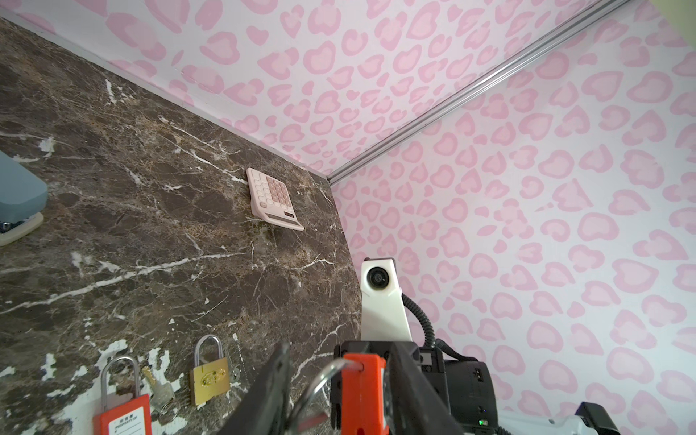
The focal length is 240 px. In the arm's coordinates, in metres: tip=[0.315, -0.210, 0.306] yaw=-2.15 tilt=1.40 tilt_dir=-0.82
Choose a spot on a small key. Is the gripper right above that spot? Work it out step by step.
Small key: at (163, 401)
Where the gripper would land: below the picture
Offset right in the picture ~ 0.073 m
Offset up in the picture ~ 0.036 m
Picture right, in the arm's axes = (cos(yaw), sin(yaw)) = (cos(-2.15), sin(-2.15)) = (-0.547, -0.837)
Picture up, in the arm's axes = (-sin(yaw), cos(yaw)) = (0.837, -0.547)
Move = offset right * picture right + offset up * picture up = 0.073 * (-0.547, -0.837) + 0.036 * (0.837, -0.547) = (-0.010, -0.081) m
Goal = tip + move = (0.315, -0.210) + (-0.010, -0.081) = (0.305, -0.291) m
Distance to move = sqrt((-0.010)**2 + (-0.081)**2) = 0.082 m
Lined up (within 0.02 m)? 0.082 >= 0.02, so no
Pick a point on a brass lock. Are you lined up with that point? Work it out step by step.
Brass lock: at (208, 376)
Where the gripper would land: below the picture
Offset right in the picture ~ 0.110 m
Offset up in the picture ~ 0.064 m
Picture right, in the arm's axes = (cos(yaw), sin(yaw)) = (cos(-2.15), sin(-2.15)) = (-0.547, -0.837)
Picture up, in the arm's axes = (-sin(yaw), cos(yaw)) = (0.837, -0.547)
Move = offset right * picture right + offset up * picture up = 0.110 * (-0.547, -0.837) + 0.064 * (0.837, -0.547) = (-0.007, -0.127) m
Goal = tip + move = (0.315, -0.210) + (-0.007, -0.127) = (0.308, -0.337) m
Distance to move = sqrt((-0.007)**2 + (-0.127)**2) = 0.127 m
Lined up (within 0.02 m)? 0.127 >= 0.02, so no
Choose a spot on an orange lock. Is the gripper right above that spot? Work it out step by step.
Orange lock: at (124, 420)
Where the gripper would land: below the picture
Offset right in the picture ~ 0.038 m
Offset up in the picture ~ 0.013 m
Picture right, in the arm's axes = (cos(yaw), sin(yaw)) = (cos(-2.15), sin(-2.15)) = (-0.547, -0.837)
Picture up, in the arm's axes = (-sin(yaw), cos(yaw)) = (0.837, -0.547)
Move = offset right * picture right + offset up * picture up = 0.038 * (-0.547, -0.837) + 0.013 * (0.837, -0.547) = (-0.010, -0.039) m
Goal = tip + move = (0.315, -0.210) + (-0.010, -0.039) = (0.305, -0.249) m
Distance to move = sqrt((-0.010)**2 + (-0.039)**2) = 0.040 m
Lined up (within 0.02 m)? 0.040 >= 0.02, so no
